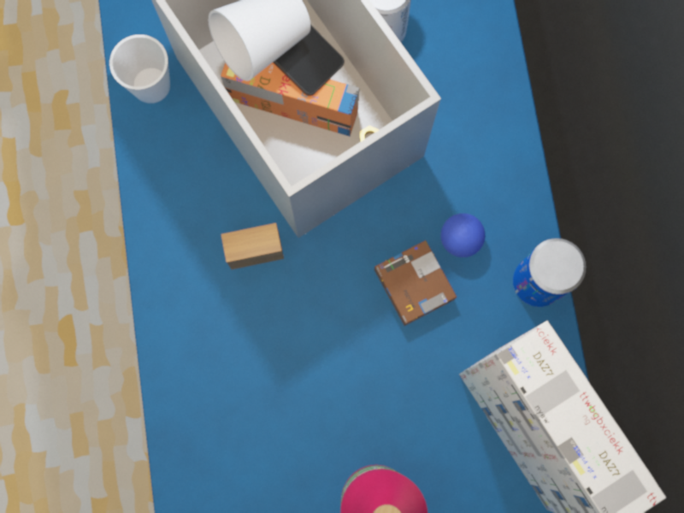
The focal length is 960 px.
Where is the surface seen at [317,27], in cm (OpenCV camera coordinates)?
(-3.3, -31.2, 130.3)

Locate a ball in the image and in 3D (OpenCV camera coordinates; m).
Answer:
(462, 235), at (0.151, -0.026, 1.194)

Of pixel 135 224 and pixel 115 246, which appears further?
pixel 115 246

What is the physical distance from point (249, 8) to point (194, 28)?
15.8 cm

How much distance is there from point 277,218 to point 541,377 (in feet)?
1.530

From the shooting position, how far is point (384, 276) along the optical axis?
1213mm

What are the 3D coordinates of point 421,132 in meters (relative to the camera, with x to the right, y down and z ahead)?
(0.094, -0.148, 1.139)

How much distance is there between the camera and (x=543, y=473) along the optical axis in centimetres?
106.1

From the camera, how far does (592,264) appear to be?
59.85 inches

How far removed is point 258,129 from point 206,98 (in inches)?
3.12

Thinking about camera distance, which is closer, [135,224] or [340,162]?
[340,162]

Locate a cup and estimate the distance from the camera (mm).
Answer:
[257, 32], 1094 mm

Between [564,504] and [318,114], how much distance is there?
0.558 metres

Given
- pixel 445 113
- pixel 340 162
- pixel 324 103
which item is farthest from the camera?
pixel 445 113

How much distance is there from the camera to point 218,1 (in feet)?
3.964

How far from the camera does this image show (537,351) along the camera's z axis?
0.924 m

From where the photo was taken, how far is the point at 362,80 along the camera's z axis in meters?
1.289

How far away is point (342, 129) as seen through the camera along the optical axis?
125.3 centimetres

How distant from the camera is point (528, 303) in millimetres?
1221
